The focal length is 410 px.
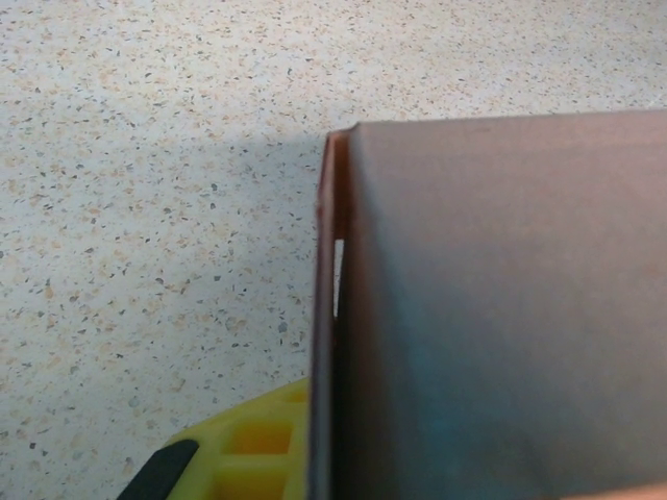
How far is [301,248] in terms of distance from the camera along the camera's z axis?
0.207m

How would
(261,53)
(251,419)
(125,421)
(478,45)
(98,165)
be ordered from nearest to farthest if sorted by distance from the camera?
(251,419) < (125,421) < (98,165) < (261,53) < (478,45)

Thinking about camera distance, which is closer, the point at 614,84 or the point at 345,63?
the point at 345,63

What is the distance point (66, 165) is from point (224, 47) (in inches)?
4.95

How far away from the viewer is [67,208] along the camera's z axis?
19.5 centimetres

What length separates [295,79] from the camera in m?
0.262

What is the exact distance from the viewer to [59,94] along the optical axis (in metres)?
0.225

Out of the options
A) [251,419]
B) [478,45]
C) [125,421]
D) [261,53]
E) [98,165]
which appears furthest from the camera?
[478,45]

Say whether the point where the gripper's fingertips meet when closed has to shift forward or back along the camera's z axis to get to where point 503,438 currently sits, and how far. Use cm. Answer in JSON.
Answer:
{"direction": "back", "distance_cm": 3.9}

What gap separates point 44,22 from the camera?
0.248 m

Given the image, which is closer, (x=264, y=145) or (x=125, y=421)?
(x=125, y=421)

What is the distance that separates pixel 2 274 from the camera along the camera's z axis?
0.577 ft

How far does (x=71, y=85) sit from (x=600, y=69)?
385 mm

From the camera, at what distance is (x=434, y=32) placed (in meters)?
0.312

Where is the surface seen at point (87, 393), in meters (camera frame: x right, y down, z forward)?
(-0.099, 0.058, 0.161)

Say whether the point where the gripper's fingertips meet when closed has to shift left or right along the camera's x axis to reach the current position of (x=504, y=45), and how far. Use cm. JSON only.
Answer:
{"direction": "right", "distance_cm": 13.6}

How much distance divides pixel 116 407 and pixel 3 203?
11.4cm

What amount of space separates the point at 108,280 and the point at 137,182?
5.5 cm

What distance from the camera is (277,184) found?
0.222 meters

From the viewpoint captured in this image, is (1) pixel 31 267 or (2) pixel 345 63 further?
(2) pixel 345 63

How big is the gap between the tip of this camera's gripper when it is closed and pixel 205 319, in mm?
107

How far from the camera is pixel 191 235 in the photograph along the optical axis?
0.655ft

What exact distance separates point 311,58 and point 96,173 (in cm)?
15.5

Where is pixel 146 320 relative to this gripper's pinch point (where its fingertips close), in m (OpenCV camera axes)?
(-0.084, -0.003, 0.085)

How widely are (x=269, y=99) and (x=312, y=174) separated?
0.200 feet

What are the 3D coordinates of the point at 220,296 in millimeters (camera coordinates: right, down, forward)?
(-52, 22, 188)

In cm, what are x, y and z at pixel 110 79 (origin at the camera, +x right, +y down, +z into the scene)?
(-13.1, -10.0, 23.6)
